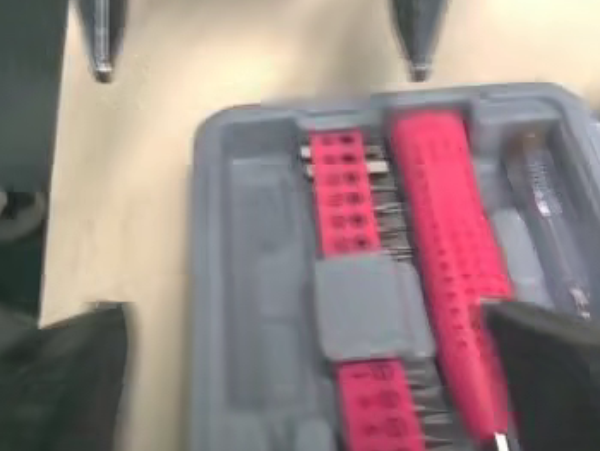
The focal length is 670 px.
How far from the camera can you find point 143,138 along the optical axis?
0.243 metres

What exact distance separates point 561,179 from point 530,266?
0.032m

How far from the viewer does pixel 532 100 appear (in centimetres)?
21.9

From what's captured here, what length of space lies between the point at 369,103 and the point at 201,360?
9.9 centimetres

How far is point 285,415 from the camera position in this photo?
174 millimetres

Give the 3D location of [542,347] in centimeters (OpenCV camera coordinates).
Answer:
(3.1, 1.5, 8.8)

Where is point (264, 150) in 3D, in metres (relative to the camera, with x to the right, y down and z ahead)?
(-0.012, -0.025, 0.223)

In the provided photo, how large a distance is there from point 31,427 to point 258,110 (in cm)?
16.4

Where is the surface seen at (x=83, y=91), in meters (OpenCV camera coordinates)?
(-0.083, -0.052, 0.257)

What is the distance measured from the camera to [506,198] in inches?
8.33

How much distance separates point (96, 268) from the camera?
0.212 m

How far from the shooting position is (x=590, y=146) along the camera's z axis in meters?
0.206

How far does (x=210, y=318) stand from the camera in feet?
0.589

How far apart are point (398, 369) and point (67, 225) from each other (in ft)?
0.389

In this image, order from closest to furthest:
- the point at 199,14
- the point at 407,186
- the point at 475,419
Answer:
the point at 475,419, the point at 407,186, the point at 199,14

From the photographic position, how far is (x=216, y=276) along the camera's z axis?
0.186 m

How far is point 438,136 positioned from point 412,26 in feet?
0.121

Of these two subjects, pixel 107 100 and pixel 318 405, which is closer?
pixel 318 405

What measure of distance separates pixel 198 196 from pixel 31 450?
5.68 inches

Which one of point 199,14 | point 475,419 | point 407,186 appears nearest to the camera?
point 475,419

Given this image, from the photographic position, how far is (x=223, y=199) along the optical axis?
20.6 cm

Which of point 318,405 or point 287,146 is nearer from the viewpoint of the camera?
point 318,405

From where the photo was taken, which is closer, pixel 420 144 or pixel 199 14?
pixel 420 144
